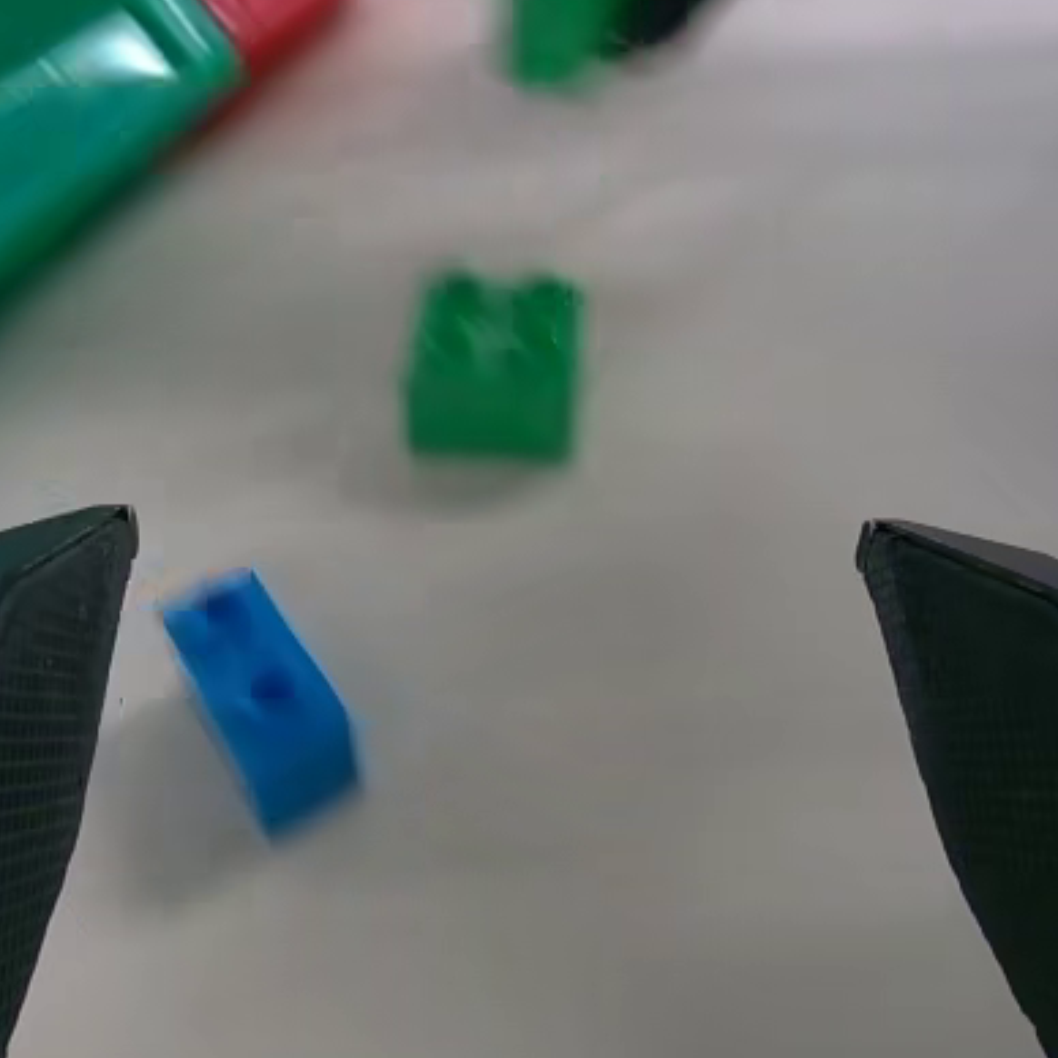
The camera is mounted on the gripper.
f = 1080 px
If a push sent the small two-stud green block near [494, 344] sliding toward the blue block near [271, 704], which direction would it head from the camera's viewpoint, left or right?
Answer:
left
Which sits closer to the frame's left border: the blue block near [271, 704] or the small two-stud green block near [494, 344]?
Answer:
the blue block
